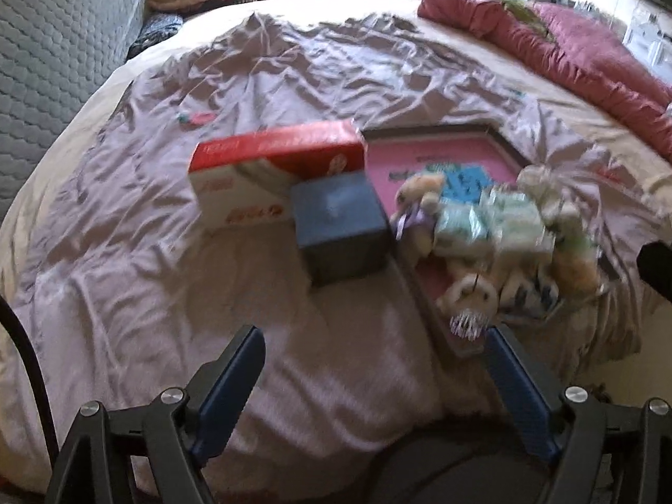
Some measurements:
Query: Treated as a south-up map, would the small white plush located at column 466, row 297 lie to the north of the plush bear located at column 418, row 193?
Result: yes
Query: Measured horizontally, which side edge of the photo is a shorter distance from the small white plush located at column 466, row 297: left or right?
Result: right
